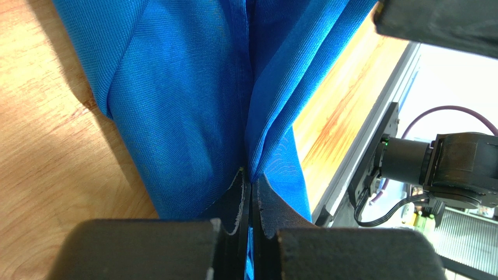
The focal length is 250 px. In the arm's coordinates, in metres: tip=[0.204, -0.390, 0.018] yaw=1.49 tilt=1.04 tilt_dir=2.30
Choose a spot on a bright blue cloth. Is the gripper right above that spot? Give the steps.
Bright blue cloth: at (206, 68)
Spot straight below the gripper: (238, 170)
Gap right in the picture ≈ -0.031 m
Gap up in the picture ≈ 0.058 m
Picture right, in the arm's axes = (cos(yaw), sin(yaw)) = (cos(1.49), sin(1.49)) = (0.081, 0.997)
Picture up, in the arm's axes = (-sin(yaw), cos(yaw)) = (-0.997, 0.081)
Move = gap right * picture right + gap up * picture up = -0.031 * (0.081, 0.997) + 0.058 * (-0.997, 0.081) = (-0.060, -0.026) m
New position = tip + move = (0.204, -0.390) + (-0.060, -0.026) = (0.144, -0.416) m
Distance to move = sqrt((-0.060)^2 + (-0.026)^2) = 0.065 m
Lined up (within 0.02 m)? 0.065 >= 0.02, so no
